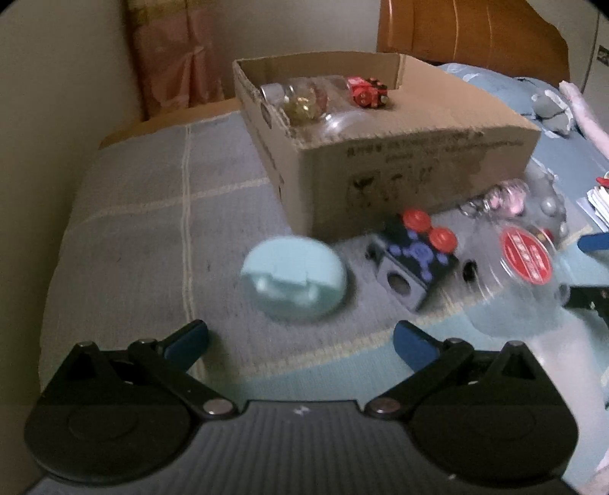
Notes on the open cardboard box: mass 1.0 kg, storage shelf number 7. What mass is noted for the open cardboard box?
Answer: 1.0 kg
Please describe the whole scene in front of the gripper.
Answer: A black two-fingered gripper points at a surface covered with a grey and pale blue striped cloth. A small pale blue rounded plastic item sits near the middle, with a cardboard box of clear plastic items behind it. To the right are a dark blue block with red knobs, a clear container with a red label and other small items.
What's the range from the camera to the surface at (150, 82)? No need to be exact.
Answer: 0.63 meters
The pale blue oval plastic case at (295, 284) vs the surface at (352, 225), which is nearer the lens?
Answer: the pale blue oval plastic case at (295, 284)
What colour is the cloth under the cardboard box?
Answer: Grey with pale stripes
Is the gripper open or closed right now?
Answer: The gripper is open, with its two fingers spread apart.
quick q: the surface at (423, 140) under 0.3 meters from the cam?
Answer: yes
